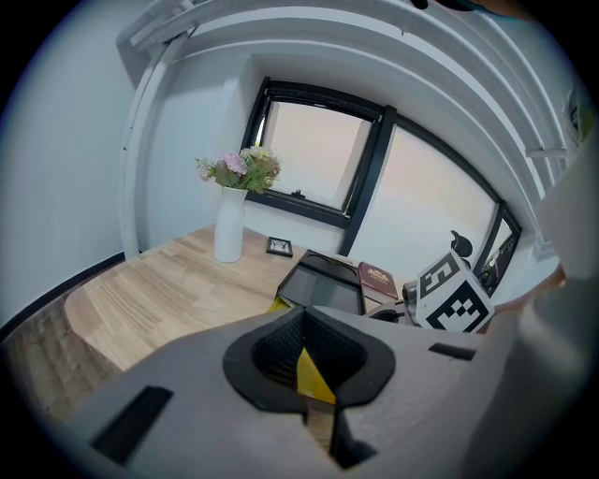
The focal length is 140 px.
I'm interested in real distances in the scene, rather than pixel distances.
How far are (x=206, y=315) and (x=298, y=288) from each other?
0.696ft

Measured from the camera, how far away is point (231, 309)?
28.2 cm

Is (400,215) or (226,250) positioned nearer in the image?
(226,250)

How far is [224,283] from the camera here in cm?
34.4

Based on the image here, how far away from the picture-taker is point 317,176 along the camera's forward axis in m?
1.057

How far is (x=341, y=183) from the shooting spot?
1.052 meters

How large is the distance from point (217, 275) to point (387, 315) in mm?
411

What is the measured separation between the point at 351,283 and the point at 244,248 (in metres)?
0.415

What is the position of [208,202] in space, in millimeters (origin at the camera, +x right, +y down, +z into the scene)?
(-557, -220, 751)

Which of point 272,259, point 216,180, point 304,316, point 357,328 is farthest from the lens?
point 272,259

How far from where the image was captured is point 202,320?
22.9 cm

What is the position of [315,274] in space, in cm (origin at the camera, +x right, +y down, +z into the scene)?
(4.4, 10.4, 40.2)

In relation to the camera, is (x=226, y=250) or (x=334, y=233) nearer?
(x=226, y=250)

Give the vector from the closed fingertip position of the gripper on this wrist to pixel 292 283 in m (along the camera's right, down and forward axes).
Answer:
(-0.028, 0.055, 0.228)

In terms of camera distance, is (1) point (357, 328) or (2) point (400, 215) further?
(2) point (400, 215)

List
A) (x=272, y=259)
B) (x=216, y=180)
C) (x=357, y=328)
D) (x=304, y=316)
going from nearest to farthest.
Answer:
(x=357, y=328) → (x=304, y=316) → (x=216, y=180) → (x=272, y=259)

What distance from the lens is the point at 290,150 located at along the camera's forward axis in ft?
3.301

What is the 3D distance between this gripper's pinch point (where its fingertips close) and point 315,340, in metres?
0.030

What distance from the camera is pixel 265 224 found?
1.104 m

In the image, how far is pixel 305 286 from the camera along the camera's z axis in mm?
340

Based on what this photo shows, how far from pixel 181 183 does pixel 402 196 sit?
5.218 feet

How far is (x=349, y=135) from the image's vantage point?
0.891 metres

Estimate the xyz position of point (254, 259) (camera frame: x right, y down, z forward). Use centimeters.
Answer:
(-16.9, 7.5, 49.5)

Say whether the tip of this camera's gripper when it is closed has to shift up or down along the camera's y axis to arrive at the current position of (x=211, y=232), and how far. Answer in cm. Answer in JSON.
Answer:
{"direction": "up", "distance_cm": 8.4}

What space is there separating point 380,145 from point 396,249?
2.637ft

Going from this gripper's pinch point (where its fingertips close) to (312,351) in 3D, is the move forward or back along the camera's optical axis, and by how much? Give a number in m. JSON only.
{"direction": "back", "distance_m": 0.021}

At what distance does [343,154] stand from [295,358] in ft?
3.887
